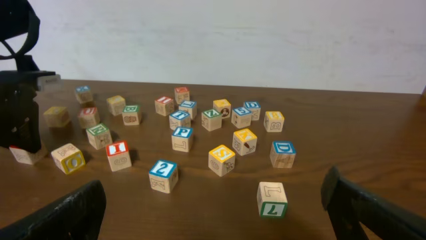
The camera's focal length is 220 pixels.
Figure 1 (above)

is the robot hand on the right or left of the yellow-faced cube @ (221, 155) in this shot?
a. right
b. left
b. left
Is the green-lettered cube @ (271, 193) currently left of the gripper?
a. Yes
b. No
b. No
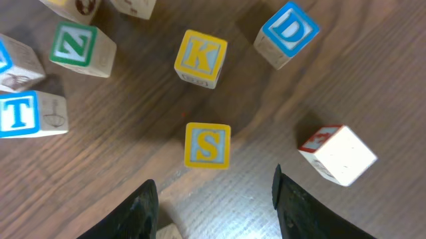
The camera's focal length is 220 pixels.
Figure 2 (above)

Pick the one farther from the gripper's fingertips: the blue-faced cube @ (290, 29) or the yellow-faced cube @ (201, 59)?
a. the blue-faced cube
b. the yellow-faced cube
a. the blue-faced cube
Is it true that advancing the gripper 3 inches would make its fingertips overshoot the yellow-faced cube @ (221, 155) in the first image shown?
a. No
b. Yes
a. No
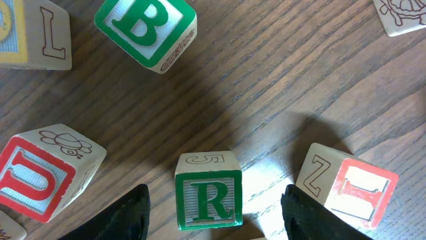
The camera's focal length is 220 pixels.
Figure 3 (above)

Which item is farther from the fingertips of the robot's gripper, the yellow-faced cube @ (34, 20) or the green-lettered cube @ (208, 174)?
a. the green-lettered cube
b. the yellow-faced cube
b. the yellow-faced cube
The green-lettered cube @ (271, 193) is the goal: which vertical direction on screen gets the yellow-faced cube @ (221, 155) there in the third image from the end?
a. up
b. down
b. down
